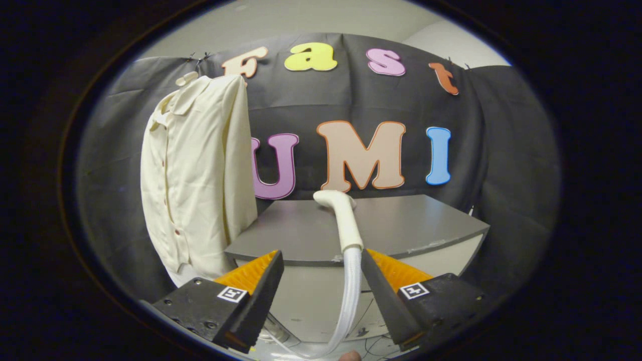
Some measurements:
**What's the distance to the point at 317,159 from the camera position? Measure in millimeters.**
Its depth is about 623 millimeters.

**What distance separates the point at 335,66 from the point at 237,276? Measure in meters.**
They're about 0.81 meters apart.

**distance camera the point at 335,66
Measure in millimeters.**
521 millimeters, roughly.

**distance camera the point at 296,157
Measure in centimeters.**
That's 62 centimeters.

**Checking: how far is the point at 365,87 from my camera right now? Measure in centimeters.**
55 centimeters.

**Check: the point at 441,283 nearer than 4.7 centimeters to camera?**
no

